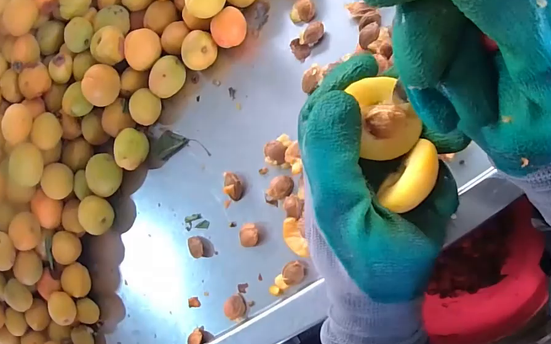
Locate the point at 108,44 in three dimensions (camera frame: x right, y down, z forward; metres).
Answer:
(-0.191, -0.132, 0.372)

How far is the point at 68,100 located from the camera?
1.268ft

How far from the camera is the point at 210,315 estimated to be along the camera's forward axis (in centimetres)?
35.5

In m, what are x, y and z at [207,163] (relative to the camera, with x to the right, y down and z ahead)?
(-0.068, -0.008, 0.373)

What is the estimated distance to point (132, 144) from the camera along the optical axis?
0.384m

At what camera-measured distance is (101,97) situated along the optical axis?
383 millimetres

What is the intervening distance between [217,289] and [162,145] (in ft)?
0.523

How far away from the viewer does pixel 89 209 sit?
400 mm

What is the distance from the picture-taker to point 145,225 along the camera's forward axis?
40.3 cm

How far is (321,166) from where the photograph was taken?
7.14 inches

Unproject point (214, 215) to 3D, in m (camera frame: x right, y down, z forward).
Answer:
(-0.060, 0.041, 0.363)

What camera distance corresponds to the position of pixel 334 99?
0.186 m

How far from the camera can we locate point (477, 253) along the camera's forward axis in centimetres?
53.4
